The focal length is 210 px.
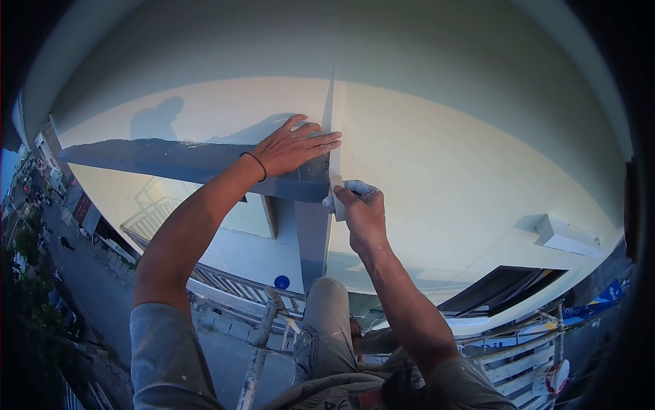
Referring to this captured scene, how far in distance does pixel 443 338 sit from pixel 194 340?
384 mm

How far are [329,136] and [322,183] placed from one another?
0.102 metres

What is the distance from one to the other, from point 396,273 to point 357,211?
0.372ft

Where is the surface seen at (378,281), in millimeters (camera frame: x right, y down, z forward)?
(93, 112, 315)

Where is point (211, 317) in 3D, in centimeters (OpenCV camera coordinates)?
(-410.3, 400.5, 637.6)

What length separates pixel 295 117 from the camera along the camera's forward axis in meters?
0.397

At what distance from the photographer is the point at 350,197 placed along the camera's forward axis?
1.037ft

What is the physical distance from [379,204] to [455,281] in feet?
3.137

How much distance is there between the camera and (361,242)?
30.9cm

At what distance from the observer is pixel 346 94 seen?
38.0cm

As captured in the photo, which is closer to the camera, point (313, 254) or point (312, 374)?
point (312, 374)

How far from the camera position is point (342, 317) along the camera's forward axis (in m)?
0.518

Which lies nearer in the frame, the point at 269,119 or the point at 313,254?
the point at 269,119

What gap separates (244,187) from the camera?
339 mm

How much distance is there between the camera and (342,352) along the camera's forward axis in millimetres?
473

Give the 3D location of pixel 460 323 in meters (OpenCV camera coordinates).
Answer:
(1.678, 1.347, 1.842)

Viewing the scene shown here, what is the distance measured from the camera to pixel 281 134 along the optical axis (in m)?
0.386

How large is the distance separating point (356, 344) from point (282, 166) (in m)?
0.913

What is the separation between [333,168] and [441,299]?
1.283 metres

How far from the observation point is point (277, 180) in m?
0.450
